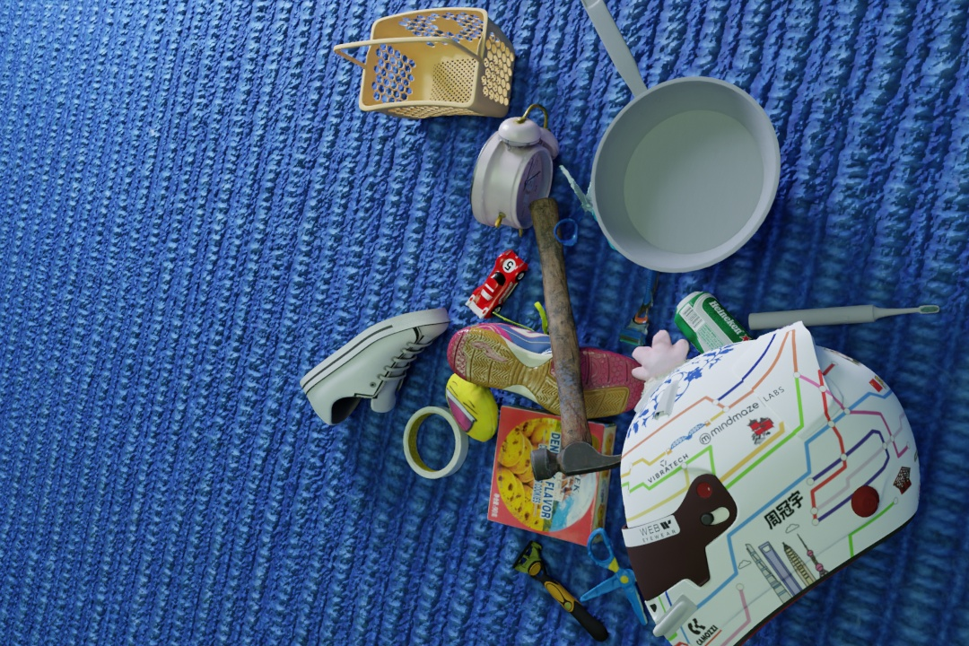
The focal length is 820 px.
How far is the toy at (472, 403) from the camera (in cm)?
103.0
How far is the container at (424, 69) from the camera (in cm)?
103.5
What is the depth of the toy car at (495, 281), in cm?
104.7
